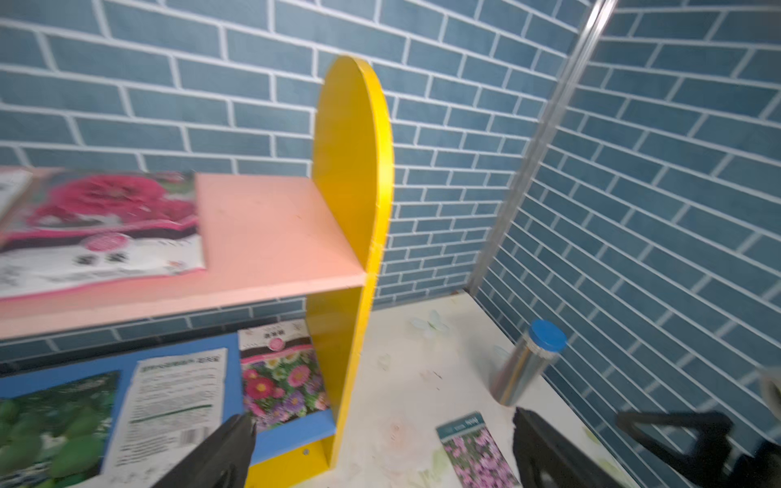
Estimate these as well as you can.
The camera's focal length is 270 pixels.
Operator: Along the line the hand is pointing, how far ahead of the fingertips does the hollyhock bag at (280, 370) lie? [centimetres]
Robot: 25.0
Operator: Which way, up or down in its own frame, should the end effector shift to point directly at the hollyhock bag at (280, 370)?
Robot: down
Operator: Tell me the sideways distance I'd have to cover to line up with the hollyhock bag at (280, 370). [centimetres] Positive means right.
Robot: -15.8
